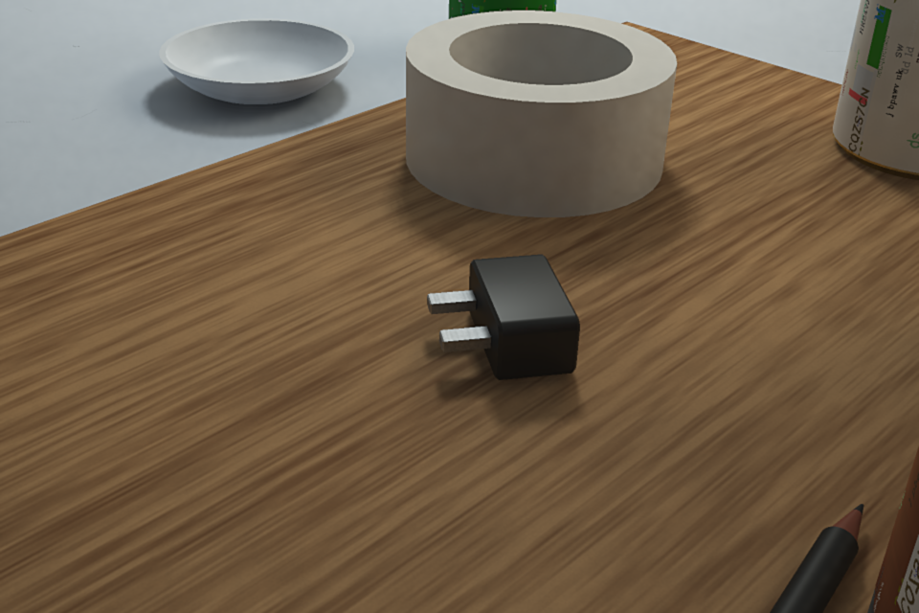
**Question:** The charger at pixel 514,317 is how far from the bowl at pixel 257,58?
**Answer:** about 11.6 inches

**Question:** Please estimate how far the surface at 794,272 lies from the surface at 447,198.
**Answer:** about 5.4 inches

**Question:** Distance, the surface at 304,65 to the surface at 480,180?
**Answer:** about 6.8 inches

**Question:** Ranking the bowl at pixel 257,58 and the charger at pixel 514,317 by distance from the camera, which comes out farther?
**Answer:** the bowl

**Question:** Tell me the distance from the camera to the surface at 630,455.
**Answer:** about 12.5 inches

